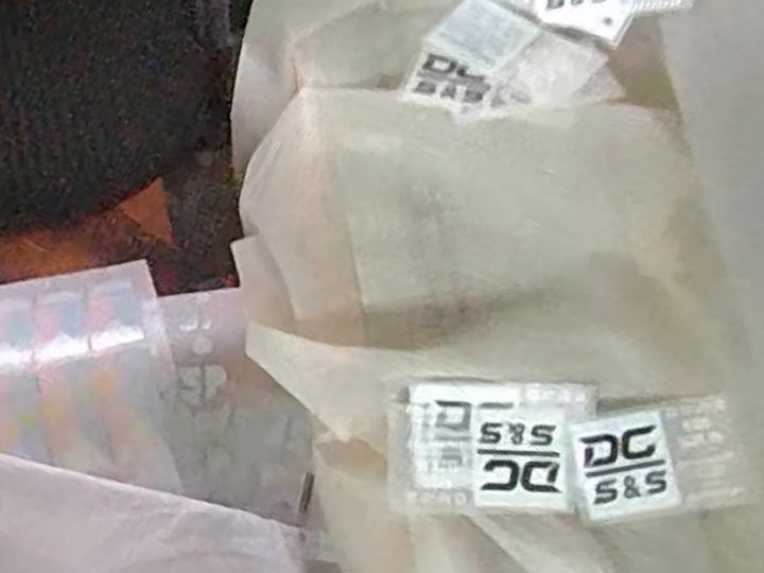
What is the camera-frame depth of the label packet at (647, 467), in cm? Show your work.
Edge pixels: (572, 472), (738, 449)
Physical size parallel to the image plane: about 6.6 cm
Size in the image = sqrt((738 - 572)^2 + (472 - 449)^2) = 168 px
Focal length: about 800 px
Distance from the camera = focal length * physical size / size in the image = 800 * 6.6 / 168 = 31.4 cm
